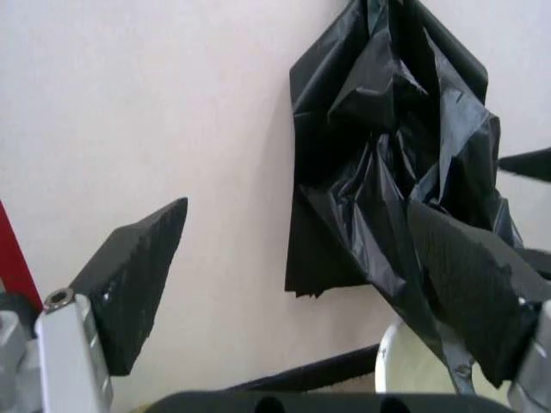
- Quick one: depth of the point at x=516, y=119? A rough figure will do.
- Approximately 52 cm.
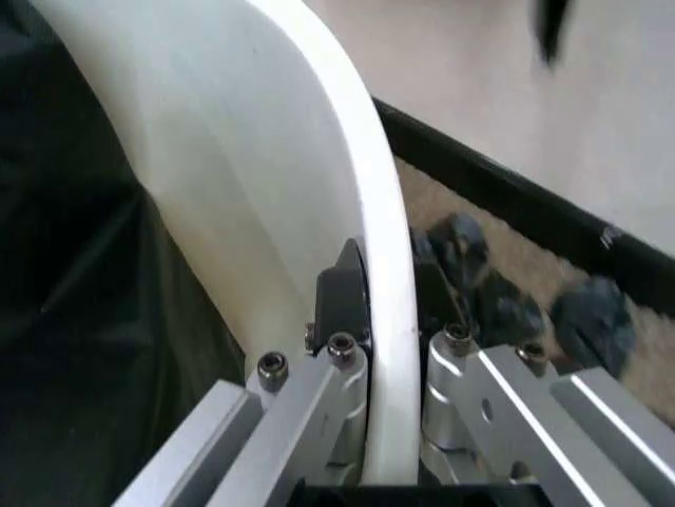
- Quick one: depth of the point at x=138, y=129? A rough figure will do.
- Approximately 21 cm.
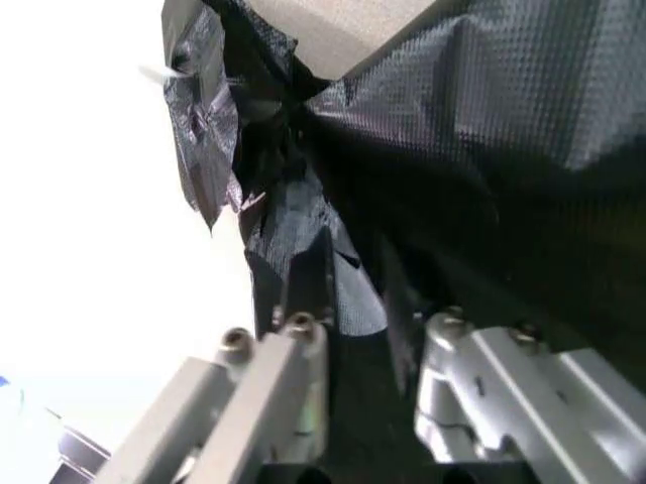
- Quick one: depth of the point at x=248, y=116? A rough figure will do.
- Approximately 11 cm.
